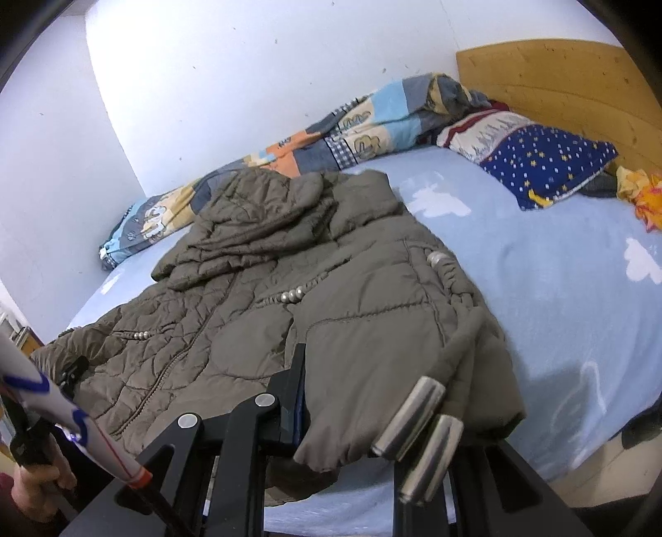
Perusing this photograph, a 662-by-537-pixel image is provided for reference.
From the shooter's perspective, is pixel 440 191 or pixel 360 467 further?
pixel 440 191

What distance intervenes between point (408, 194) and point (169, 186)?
140.2 centimetres

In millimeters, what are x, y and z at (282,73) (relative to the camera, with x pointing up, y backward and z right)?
(1014, -887, -214)

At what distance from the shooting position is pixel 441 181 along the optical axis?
494mm

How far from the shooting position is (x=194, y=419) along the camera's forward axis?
66 millimetres

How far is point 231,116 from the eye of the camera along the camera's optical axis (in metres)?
1.017

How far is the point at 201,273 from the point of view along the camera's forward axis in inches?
12.66

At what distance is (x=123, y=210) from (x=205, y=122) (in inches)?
26.42

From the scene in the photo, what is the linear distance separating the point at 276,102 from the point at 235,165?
1.595ft

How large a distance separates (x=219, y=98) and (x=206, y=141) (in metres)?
0.256

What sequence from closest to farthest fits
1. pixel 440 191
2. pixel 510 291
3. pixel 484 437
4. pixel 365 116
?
pixel 484 437 < pixel 510 291 < pixel 440 191 < pixel 365 116

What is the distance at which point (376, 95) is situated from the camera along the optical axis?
0.685 m

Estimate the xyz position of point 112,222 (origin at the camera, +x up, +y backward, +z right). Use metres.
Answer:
(0.337, -0.966, -1.145)

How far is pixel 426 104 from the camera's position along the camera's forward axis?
0.609 m

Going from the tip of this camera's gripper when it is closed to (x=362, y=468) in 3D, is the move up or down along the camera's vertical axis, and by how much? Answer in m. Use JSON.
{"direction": "down", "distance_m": 0.109}

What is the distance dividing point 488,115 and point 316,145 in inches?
23.46

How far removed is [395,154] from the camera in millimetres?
748

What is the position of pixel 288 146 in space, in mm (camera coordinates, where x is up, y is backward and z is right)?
(502, -812, -139)

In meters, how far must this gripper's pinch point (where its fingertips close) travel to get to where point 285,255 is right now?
0.218

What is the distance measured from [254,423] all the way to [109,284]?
42.56 inches

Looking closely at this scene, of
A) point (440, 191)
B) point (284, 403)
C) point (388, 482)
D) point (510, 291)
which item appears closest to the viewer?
point (284, 403)

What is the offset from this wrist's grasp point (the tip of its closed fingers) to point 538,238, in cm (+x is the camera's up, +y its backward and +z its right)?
(10.6, -14.5, 31.1)

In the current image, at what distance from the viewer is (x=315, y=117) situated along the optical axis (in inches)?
41.37

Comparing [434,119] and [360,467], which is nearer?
[360,467]

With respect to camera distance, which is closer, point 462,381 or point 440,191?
point 462,381

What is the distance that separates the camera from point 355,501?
0.142 m

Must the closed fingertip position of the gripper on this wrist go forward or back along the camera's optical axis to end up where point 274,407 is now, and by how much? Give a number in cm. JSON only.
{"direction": "back", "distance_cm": 5.4}
